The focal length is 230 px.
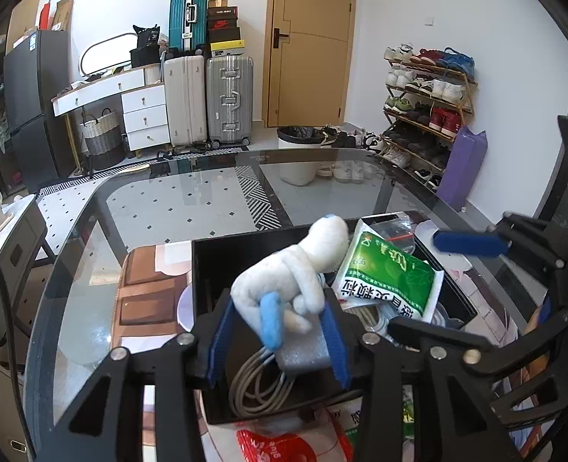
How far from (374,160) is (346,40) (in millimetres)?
2240

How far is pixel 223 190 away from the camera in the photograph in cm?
37.7

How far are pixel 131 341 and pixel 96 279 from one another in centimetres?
10.5

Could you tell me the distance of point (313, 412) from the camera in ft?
0.417

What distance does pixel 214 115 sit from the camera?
1546 millimetres

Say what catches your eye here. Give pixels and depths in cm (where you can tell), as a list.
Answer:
- white plush toy (291, 274): 11.3 cm
- red packet (276, 452)
- glass table (166, 209)
- black box (242, 255): 17.1 cm
- grey block (303, 353): 11.9 cm
- brown mat (147, 285): 20.3 cm

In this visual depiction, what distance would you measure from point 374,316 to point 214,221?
23.7 centimetres

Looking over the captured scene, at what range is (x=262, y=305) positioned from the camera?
0.102 meters

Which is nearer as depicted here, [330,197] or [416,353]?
[416,353]

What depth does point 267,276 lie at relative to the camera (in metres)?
0.111

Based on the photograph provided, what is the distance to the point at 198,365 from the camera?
0.218 ft

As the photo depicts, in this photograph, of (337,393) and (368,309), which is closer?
(337,393)

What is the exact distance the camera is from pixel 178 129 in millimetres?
1518

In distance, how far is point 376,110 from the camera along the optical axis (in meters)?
1.908

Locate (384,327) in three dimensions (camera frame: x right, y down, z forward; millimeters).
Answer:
(64, 61, 129)

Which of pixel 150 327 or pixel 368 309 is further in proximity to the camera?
pixel 150 327

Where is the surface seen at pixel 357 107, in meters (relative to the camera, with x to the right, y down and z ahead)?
(0.790, -1.316, 2.148)

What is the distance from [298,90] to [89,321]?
8.080 feet
